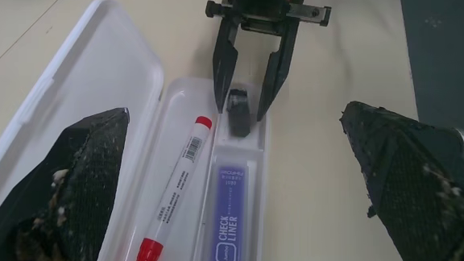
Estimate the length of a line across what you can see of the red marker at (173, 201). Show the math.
Physical size ≈ 1.3 cm
Edge pixels: (162, 196), (179, 204)
Size in the image = √((179 - 162)² + (204 - 196)²) = 19 px
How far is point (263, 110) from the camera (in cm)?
23.9
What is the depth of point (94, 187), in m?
0.073
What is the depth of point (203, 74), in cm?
28.9
